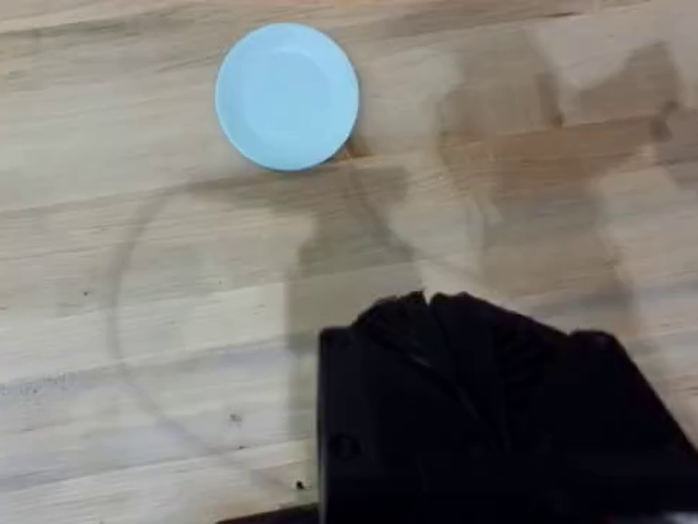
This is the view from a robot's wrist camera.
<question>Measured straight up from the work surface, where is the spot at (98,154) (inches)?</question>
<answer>It's 0.0 inches up.</answer>
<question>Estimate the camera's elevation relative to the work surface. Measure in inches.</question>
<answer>The camera is at 17.4 inches.</answer>
